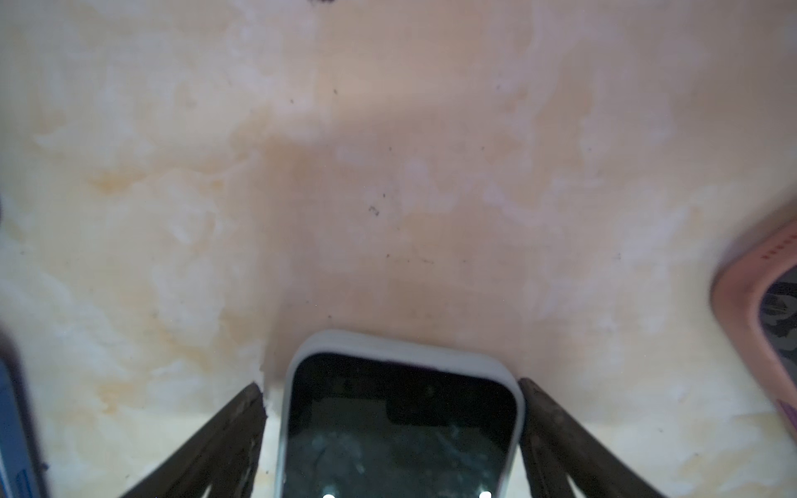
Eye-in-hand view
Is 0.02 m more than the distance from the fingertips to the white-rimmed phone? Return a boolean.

true

